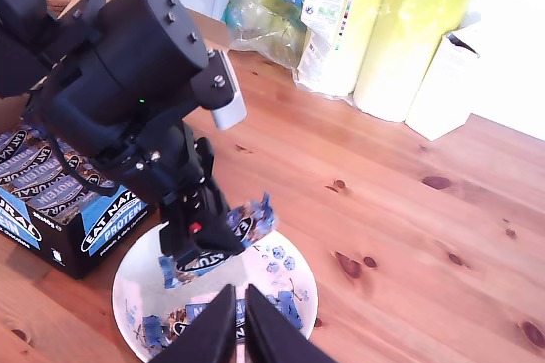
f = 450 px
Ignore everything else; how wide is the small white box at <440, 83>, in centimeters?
7.2 cm

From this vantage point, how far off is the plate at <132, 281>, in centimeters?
43.6 cm

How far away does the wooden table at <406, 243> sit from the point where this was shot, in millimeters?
541 mm

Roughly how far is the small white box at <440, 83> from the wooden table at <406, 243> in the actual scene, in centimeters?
26.0 cm

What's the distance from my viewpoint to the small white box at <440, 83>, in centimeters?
64.7 cm

